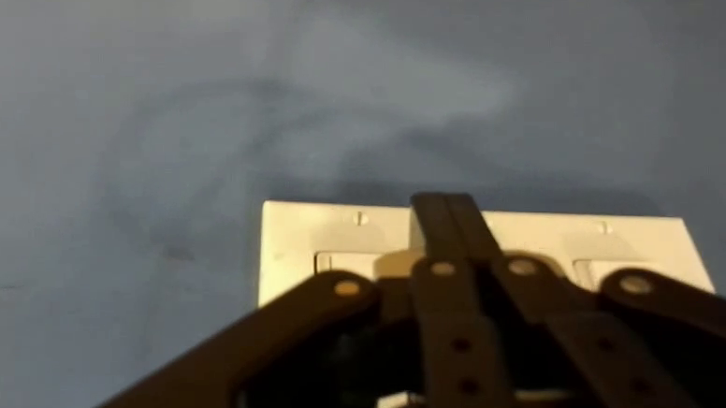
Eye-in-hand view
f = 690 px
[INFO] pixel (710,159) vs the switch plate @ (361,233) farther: pixel (710,159)
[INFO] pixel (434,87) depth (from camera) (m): 0.28
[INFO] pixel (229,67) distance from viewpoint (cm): 28
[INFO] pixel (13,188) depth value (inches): 10
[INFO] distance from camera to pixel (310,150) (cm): 27
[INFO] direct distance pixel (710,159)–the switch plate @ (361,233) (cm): 15
